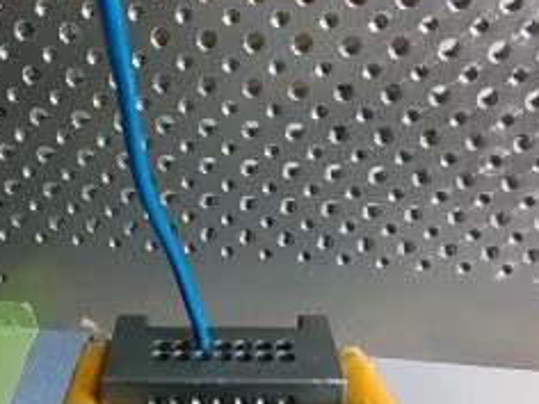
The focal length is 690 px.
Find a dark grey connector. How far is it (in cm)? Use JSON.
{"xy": [215, 373], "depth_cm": 12.1}
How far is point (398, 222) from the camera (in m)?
0.332
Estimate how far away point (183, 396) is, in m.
0.121
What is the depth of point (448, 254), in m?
0.340
